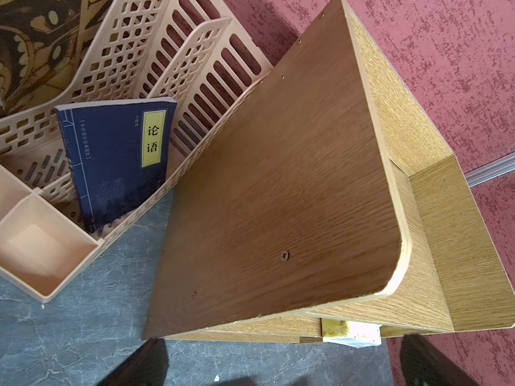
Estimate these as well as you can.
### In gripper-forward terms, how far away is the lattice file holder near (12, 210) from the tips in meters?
0.171 m

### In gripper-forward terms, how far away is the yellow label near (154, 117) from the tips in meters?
0.289 m

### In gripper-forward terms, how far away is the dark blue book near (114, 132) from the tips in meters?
0.251 m

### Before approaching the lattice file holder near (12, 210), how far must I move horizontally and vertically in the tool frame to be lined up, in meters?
0.290 m to the left, 0.033 m down

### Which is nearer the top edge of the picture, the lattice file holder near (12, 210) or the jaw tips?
the lattice file holder near (12, 210)

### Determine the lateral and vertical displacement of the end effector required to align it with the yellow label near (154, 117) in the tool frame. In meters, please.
0.177 m to the left, 0.039 m up

